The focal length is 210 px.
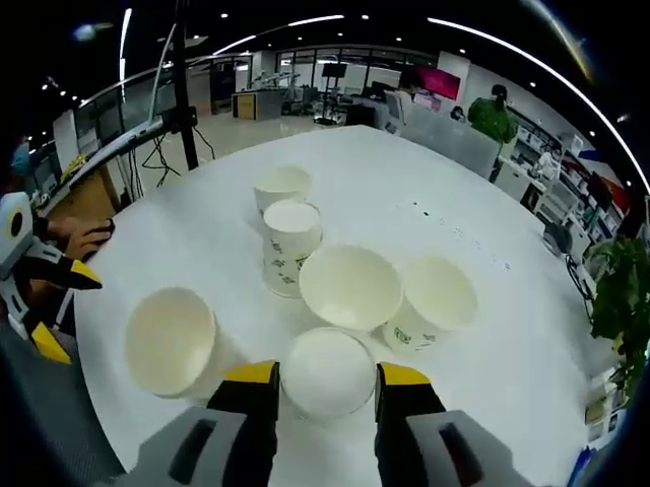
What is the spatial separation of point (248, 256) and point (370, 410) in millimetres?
229

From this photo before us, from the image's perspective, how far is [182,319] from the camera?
11.8 centimetres

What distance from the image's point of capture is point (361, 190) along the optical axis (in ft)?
1.36

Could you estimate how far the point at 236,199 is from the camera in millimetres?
354

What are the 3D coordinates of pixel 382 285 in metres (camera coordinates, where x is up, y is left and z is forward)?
(-0.020, -0.041, 0.152)

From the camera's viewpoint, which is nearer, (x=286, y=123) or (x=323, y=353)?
(x=323, y=353)

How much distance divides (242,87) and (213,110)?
2.983 feet

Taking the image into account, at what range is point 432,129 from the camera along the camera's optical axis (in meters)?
0.75

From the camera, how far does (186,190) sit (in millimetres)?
370

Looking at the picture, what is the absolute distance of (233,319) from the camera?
20.5 cm

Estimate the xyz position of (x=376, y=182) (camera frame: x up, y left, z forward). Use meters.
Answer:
(0.174, -0.113, 0.452)

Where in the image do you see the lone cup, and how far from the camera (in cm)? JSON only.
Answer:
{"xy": [173, 340], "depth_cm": 11.3}

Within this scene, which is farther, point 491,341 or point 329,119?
point 329,119

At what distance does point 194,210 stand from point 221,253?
13.8cm

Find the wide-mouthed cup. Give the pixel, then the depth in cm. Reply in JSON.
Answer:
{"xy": [349, 288], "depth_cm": 14.8}

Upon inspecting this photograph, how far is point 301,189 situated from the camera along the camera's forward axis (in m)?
0.23

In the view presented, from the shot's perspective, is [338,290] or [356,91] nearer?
[338,290]

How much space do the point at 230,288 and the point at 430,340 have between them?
215 mm

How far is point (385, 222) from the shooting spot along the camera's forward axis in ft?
1.14
